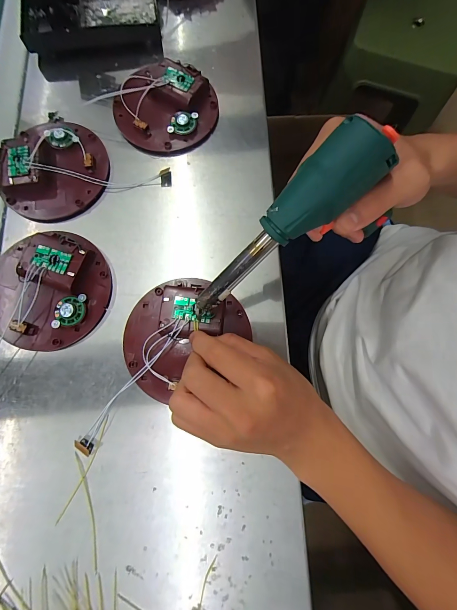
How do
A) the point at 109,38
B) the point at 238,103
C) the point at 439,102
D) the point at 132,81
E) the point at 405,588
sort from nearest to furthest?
the point at 405,588, the point at 132,81, the point at 109,38, the point at 439,102, the point at 238,103

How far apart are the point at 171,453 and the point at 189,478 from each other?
0.027 metres

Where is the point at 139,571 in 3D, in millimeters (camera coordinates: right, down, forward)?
(-74, 221, 247)

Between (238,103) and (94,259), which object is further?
(238,103)

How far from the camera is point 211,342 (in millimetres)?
227

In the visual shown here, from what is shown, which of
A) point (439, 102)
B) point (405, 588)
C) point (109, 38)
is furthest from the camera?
point (439, 102)

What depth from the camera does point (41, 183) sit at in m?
0.301

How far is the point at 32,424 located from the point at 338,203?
0.318 metres

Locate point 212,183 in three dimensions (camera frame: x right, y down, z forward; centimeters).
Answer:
(-1.9, -14.0, 32.7)

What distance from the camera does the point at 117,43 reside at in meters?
0.354

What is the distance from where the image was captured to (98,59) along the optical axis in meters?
0.365

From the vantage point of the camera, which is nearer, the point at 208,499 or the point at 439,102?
the point at 208,499

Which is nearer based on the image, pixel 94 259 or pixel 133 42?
pixel 94 259

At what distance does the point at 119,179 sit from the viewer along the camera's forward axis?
321mm

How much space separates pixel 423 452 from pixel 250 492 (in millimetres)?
153

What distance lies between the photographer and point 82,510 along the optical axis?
256mm

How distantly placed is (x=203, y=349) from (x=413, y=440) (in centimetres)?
20.3

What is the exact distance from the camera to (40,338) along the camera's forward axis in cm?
27.5

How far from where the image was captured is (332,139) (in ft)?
0.587

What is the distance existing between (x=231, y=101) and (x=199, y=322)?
1.697 m

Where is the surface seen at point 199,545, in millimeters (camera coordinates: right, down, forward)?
(-25, 206, 254)

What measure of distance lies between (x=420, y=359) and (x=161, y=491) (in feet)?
0.798

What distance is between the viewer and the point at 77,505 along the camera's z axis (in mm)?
257
